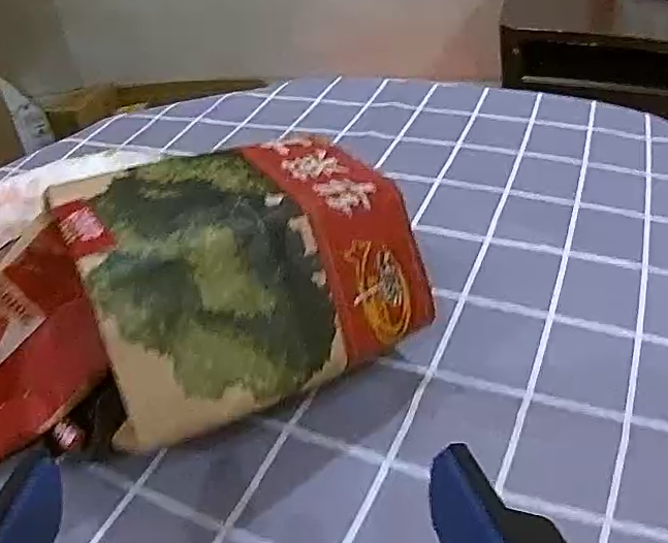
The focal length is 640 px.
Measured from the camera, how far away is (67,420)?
0.619 feet

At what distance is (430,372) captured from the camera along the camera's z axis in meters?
0.207

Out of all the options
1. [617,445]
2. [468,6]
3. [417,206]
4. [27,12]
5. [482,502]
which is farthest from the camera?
[27,12]

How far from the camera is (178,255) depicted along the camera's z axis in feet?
0.527

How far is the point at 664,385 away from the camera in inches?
7.44

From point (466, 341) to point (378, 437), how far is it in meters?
0.050

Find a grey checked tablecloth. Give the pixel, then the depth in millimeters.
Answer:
(603, 316), 218 millimeters

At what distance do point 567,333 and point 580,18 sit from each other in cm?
62.0

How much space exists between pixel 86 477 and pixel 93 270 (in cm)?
7.7

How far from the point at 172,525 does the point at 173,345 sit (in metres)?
0.058

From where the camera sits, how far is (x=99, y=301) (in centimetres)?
14.8

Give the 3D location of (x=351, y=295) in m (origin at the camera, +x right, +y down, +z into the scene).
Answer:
(0.005, 0.007, 0.180)

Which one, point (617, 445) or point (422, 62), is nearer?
point (617, 445)

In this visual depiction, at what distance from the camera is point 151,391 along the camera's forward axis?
14.9 cm

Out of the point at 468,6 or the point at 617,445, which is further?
the point at 468,6

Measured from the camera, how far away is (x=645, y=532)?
5.91 inches

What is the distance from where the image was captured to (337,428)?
0.634 feet

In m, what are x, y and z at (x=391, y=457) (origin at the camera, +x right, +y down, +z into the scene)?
(0.018, 0.054, 0.182)
